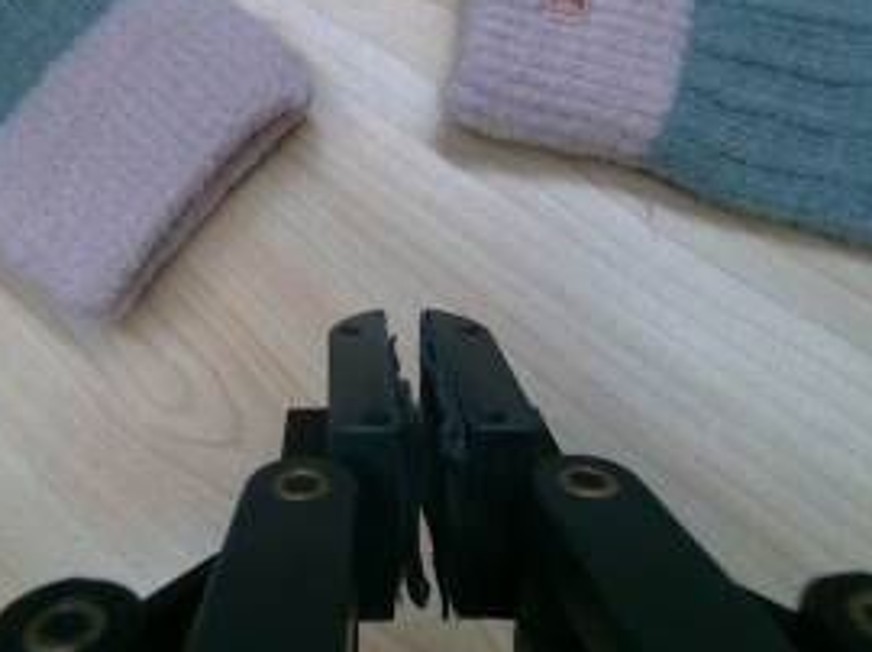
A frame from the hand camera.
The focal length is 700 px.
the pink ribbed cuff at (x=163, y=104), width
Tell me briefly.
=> For the pink ribbed cuff at (x=163, y=104), the width is 5.0 cm.
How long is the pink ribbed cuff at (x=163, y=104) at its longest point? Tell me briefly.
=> End to end, the pink ribbed cuff at (x=163, y=104) spans about 7.8 cm.
